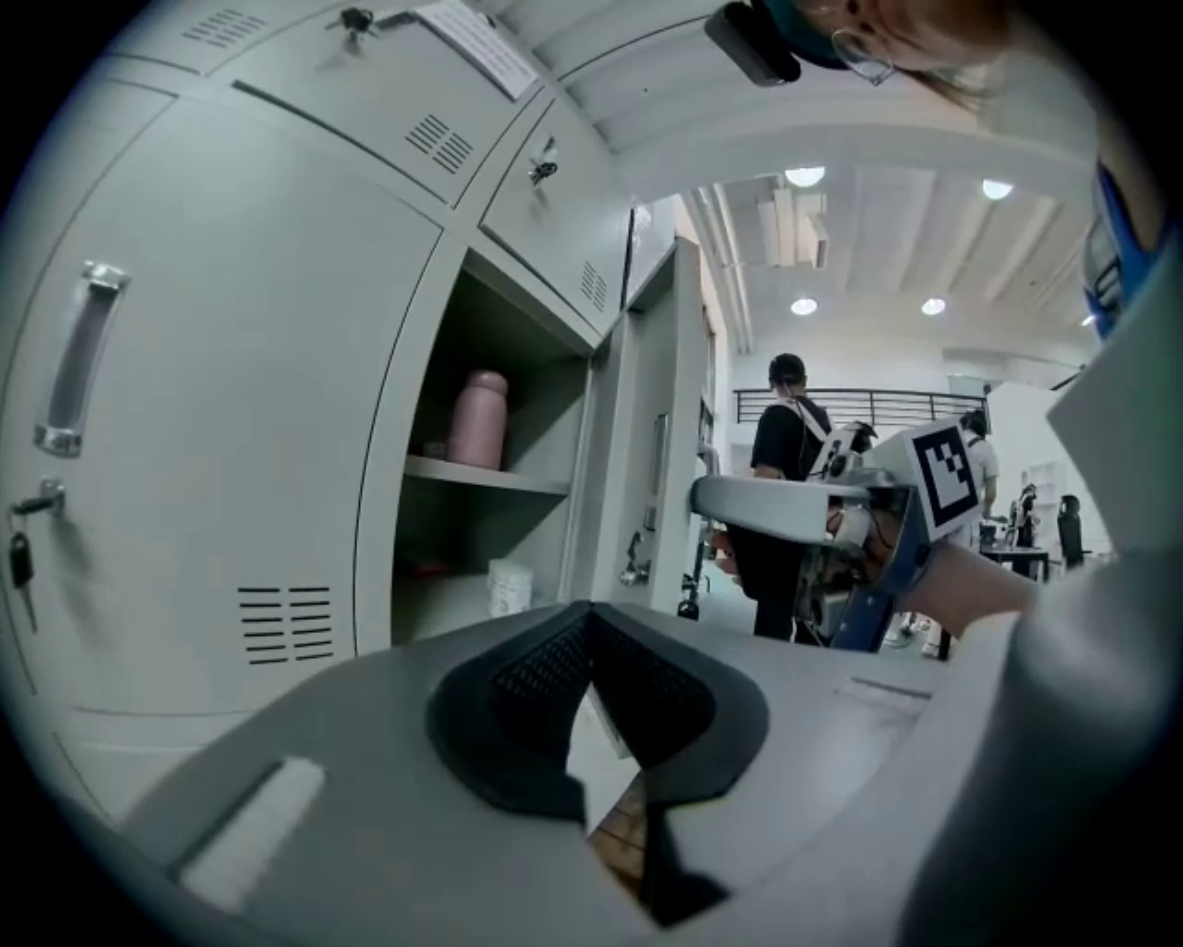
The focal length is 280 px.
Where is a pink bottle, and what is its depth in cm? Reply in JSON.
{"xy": [477, 420], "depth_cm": 35.1}
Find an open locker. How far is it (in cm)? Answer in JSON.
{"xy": [485, 498], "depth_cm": 57.5}
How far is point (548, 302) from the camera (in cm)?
32.1
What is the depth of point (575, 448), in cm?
44.5
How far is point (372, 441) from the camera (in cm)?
17.7
